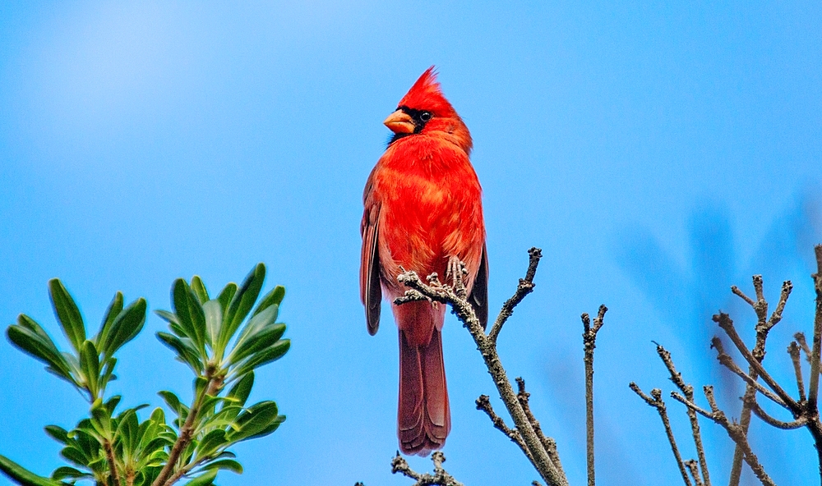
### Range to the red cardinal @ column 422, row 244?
678 mm

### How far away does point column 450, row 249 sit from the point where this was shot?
679 mm

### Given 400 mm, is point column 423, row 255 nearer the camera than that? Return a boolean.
false

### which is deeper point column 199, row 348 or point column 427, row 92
point column 427, row 92

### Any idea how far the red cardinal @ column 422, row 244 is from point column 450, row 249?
15 mm

